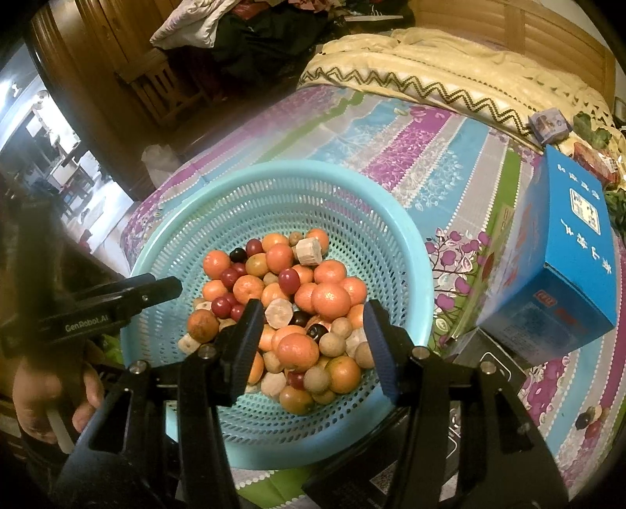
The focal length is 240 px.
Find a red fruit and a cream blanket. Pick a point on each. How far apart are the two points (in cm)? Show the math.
Red fruit: pixel (288, 278), depth: about 27.8 cm
Cream blanket: pixel (429, 66), depth: about 53.4 cm
Gap across the image: about 75.2 cm
Depth gap = 53.4 - 27.8 = 25.6 cm
Total distance = sqrt(gap across the image^2 + depth gap^2) = sqrt(75.2^2 + 25.6^2) = 79.4 cm
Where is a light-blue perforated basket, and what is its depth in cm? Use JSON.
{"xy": [375, 237], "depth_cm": 25.9}
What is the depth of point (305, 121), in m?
0.561
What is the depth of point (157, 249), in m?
0.285
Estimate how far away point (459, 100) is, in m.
0.447
